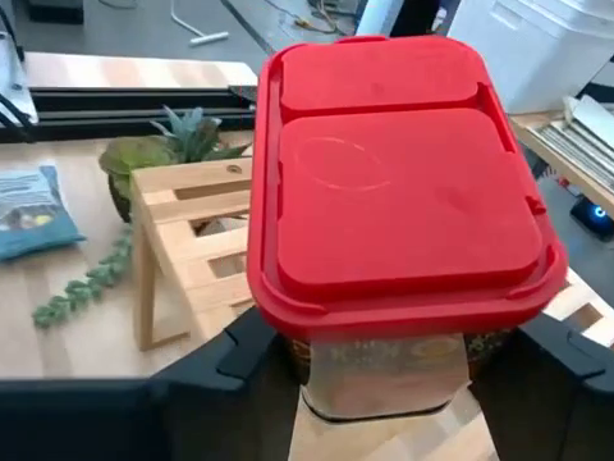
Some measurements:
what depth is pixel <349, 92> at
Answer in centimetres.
7.2
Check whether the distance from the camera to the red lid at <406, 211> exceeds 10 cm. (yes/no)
no
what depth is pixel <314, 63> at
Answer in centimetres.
7.6
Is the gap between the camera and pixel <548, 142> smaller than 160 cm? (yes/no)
yes
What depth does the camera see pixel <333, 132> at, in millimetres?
67
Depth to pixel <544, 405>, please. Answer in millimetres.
63
